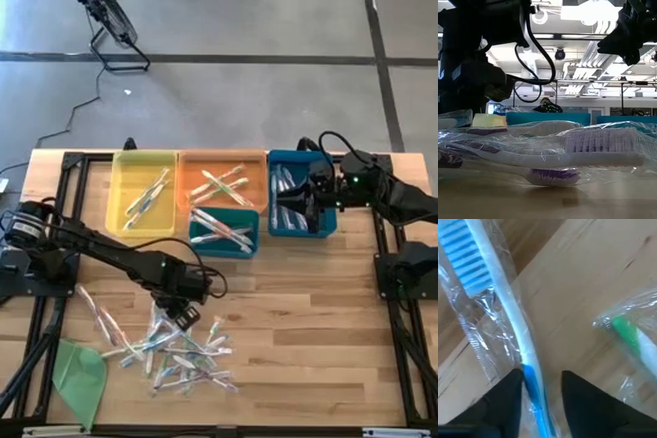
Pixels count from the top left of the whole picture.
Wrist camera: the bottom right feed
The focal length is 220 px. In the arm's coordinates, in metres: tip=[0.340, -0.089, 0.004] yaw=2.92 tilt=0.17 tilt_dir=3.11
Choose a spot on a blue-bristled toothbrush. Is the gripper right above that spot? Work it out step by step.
Blue-bristled toothbrush: pixel (518, 324)
Spot straight below the gripper: (539, 381)
Error right in the image ~ -0.012 m
Error up in the image ~ 0.032 m
Image right, in the arm's axes = (cos(yaw), sin(yaw)) = (cos(2.92), sin(2.92)) = (-0.976, 0.220)
Image up, in the arm's axes = (-sin(yaw), cos(yaw)) = (-0.220, -0.976)
Move = error right * image right + error up * image up = -0.012 * (-0.976, 0.220) + 0.032 * (-0.220, -0.976) = (0.005, -0.034) m
New position = tip + move = (0.340, -0.089) + (0.005, -0.034) = (0.345, -0.123) m
Distance to move = sqrt(0.005**2 + (-0.034)**2) = 0.034 m
Lined up (within 0.02 m)? 0.034 >= 0.02, so no
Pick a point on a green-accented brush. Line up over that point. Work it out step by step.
Green-accented brush: pixel (654, 366)
Spot straight below the gripper: (539, 381)
Error right in the image ~ 0.056 m
Error up in the image ~ 0.007 m
Image right, in the arm's axes = (cos(yaw), sin(yaw)) = (cos(2.92), sin(2.92)) = (-0.976, 0.220)
Image up, in the arm's axes = (-sin(yaw), cos(yaw)) = (-0.220, -0.976)
Move = error right * image right + error up * image up = 0.056 * (-0.976, 0.220) + 0.007 * (-0.220, -0.976) = (-0.056, 0.005) m
New position = tip + move = (0.340, -0.089) + (-0.056, 0.005) = (0.284, -0.084) m
Distance to move = sqrt((-0.056)**2 + 0.005**2) = 0.056 m
Lined up to begin with (within 0.02 m)? 0.056 >= 0.02, so no
